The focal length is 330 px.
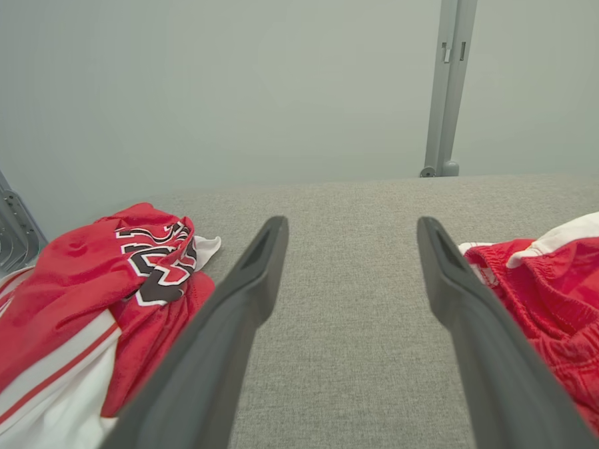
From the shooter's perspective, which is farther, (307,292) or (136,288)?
(307,292)

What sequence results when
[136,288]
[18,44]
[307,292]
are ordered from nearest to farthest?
1. [136,288]
2. [307,292]
3. [18,44]

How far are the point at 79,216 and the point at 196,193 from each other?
55.6 centimetres

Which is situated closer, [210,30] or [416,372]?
[416,372]

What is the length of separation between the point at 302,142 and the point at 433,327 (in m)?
0.551

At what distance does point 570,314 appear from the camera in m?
0.175

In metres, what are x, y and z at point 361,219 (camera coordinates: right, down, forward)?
(0.067, -0.005, 0.344)

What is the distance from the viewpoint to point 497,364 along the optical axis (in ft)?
0.189

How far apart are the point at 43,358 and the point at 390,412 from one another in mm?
191

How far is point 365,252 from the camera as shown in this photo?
0.981ft

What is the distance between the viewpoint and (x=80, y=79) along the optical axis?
25.99 inches

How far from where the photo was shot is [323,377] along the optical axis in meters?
0.211

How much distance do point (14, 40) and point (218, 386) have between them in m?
0.839

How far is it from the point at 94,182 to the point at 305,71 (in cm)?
53.9

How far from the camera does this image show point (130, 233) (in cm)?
27.5

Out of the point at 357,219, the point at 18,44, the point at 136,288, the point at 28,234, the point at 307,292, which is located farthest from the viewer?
the point at 28,234

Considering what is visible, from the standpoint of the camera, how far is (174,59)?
629 mm

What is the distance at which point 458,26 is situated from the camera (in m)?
0.567

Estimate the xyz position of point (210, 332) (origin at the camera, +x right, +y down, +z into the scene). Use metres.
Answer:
(-0.018, 0.022, 0.070)

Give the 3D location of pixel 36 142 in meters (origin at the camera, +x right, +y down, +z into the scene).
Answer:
(-0.554, -0.175, 0.740)

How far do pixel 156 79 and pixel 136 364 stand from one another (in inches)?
23.57

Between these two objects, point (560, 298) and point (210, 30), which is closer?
point (560, 298)

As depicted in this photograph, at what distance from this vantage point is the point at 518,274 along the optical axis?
21.1 cm
